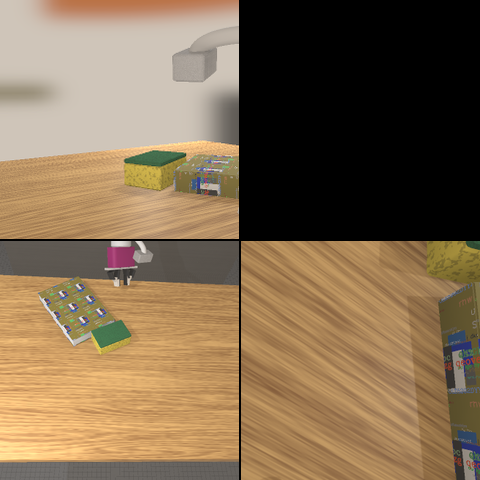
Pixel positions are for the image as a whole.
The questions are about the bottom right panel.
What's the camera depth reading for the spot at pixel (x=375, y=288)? 16.7 cm
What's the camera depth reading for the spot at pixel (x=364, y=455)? 14.8 cm
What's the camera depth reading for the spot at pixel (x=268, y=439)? 12.9 cm
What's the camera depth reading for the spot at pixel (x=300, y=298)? 14.7 cm
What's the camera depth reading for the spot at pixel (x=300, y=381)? 14.0 cm
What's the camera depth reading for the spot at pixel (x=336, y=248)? 16.0 cm
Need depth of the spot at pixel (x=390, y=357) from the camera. 16.4 cm
